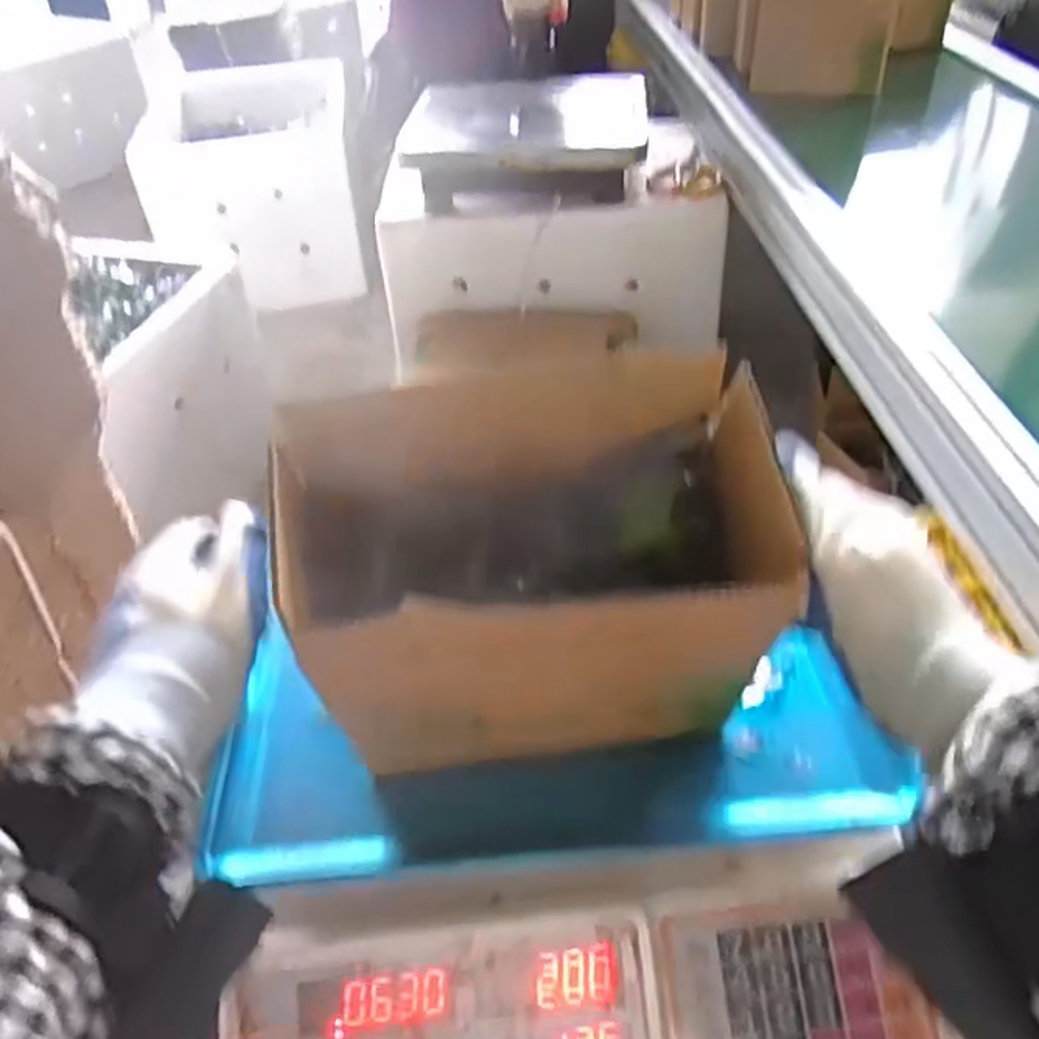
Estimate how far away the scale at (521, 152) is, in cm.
138.7
